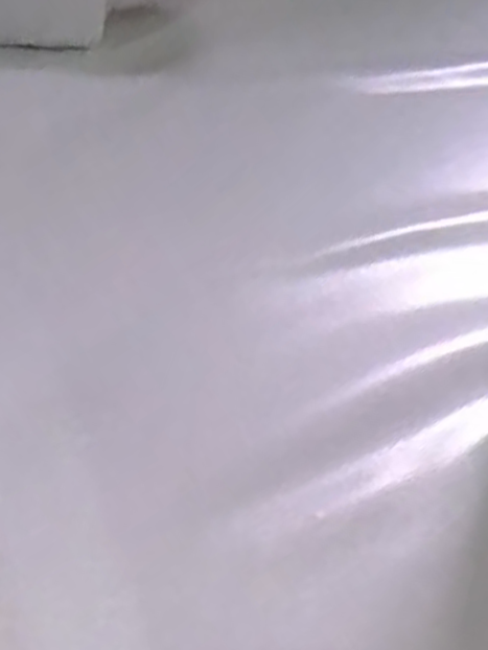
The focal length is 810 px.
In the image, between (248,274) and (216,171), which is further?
(216,171)

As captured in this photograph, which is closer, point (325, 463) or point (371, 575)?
point (371, 575)

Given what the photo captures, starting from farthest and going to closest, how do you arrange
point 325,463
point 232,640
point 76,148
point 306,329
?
point 76,148 > point 306,329 > point 325,463 > point 232,640

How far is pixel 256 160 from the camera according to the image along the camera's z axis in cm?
72.3

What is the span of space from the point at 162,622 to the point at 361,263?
318 mm

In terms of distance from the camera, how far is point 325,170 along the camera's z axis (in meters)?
0.737

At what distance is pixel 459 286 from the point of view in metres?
0.613

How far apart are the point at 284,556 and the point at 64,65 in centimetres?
51.9

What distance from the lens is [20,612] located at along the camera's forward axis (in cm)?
40.8

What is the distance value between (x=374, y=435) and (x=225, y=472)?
0.342 feet

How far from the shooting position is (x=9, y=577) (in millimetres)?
420

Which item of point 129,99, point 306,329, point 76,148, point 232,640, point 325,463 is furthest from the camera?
point 129,99

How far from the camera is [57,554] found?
43.2 cm

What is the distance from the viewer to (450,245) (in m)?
0.645

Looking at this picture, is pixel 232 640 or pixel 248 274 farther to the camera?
pixel 248 274

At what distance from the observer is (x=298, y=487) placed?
486 millimetres

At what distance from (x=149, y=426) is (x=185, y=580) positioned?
0.109 metres

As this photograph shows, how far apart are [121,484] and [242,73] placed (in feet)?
1.533

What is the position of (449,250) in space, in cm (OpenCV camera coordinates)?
(16.0, -5.8, 63.9)

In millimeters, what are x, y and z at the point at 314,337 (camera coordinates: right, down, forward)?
(49, 9, 579)

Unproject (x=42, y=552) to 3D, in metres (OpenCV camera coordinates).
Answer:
(-0.110, 0.124, 0.432)

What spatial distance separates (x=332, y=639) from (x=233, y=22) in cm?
62.7

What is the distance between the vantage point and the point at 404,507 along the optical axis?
0.488 m
